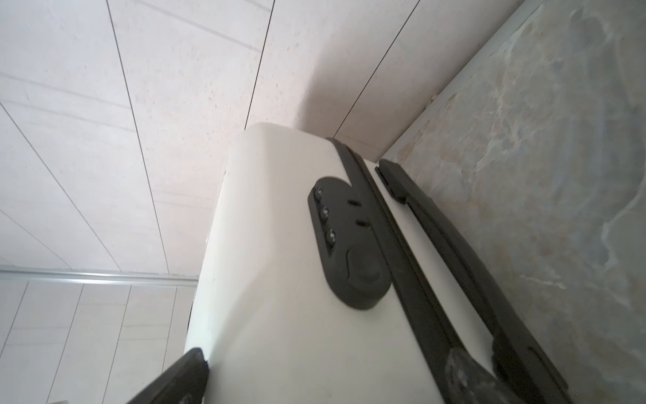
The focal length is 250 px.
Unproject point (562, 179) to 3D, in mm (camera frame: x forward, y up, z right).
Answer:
(176, 14, 168)

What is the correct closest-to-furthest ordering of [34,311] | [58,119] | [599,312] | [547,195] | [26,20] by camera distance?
1. [599,312]
2. [547,195]
3. [26,20]
4. [58,119]
5. [34,311]

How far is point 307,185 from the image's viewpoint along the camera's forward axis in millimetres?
158

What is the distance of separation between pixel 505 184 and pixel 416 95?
6.32 inches

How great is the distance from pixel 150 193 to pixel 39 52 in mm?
232

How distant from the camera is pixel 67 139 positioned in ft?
1.092

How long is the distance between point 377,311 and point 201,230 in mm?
564

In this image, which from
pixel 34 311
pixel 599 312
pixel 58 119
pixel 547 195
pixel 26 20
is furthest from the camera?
pixel 34 311

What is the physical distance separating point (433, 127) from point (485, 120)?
0.200 feet

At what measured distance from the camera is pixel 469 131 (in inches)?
9.78

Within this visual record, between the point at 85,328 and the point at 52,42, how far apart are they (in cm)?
79.0

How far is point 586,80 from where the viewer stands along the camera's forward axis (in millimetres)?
176

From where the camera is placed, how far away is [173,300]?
800 millimetres

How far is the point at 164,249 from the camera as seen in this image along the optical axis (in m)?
0.645

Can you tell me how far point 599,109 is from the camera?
0.167m

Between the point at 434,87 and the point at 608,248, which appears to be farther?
the point at 434,87

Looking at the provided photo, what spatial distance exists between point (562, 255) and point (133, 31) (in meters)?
0.395

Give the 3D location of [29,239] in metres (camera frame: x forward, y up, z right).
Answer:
(0.534, -0.077, -0.657)

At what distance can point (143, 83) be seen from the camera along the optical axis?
0.283 m

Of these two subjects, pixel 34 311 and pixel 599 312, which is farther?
pixel 34 311

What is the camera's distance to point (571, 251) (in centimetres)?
16.3

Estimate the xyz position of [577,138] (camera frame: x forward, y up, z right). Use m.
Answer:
(0.174, 0.040, 0.173)

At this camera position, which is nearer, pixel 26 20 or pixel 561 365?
pixel 561 365
